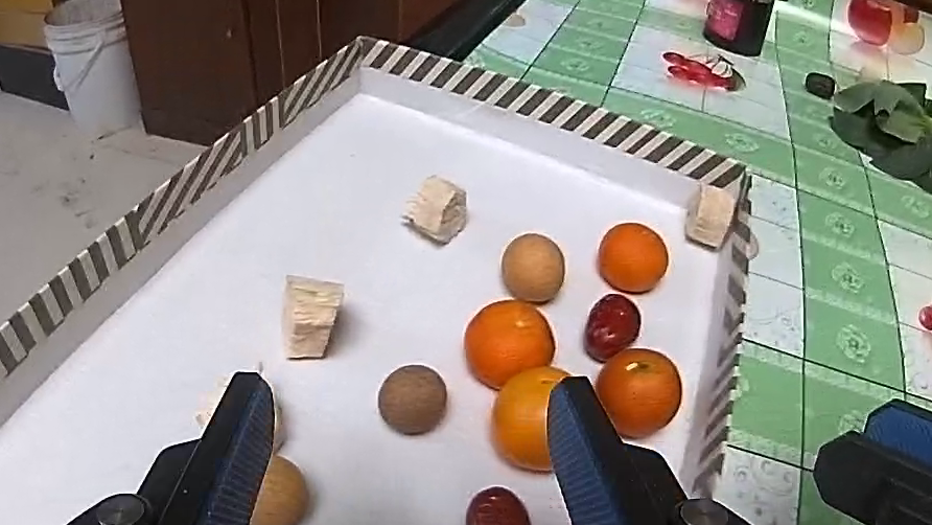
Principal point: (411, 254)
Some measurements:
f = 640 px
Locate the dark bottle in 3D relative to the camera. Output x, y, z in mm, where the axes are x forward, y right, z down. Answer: [475, 279, -192]
